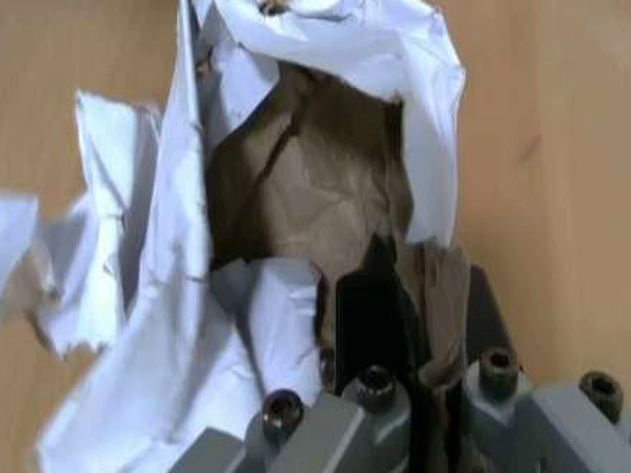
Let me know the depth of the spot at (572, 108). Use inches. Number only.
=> 7.9
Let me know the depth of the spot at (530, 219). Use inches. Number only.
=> 7.3
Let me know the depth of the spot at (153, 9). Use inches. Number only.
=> 10.3
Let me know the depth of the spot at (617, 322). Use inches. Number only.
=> 6.5
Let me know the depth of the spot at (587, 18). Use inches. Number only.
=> 8.5
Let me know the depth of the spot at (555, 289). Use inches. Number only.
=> 6.9
